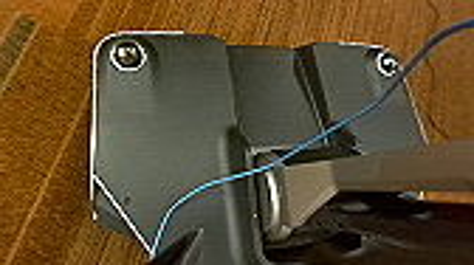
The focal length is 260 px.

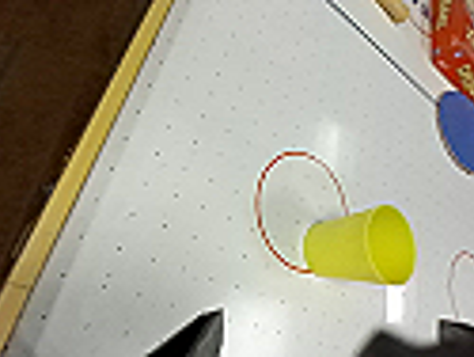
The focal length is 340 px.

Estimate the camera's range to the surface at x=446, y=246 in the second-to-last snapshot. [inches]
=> 6.6 inches.
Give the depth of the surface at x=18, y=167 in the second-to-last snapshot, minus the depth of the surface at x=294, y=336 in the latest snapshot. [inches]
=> 11.2 inches.
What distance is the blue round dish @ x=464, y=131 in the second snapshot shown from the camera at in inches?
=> 23.1 inches.
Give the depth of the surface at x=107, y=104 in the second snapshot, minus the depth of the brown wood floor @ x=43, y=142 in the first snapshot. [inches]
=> -14.4 inches.
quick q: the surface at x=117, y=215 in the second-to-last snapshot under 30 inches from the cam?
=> Yep.
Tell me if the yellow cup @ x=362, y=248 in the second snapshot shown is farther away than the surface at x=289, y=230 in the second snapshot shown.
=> Nope.
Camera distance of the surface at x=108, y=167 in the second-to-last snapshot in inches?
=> 14.5 inches.
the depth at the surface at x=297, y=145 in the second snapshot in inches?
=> 14.6 inches.
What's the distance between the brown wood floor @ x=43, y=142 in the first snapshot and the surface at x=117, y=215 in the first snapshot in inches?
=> 16.1 inches.
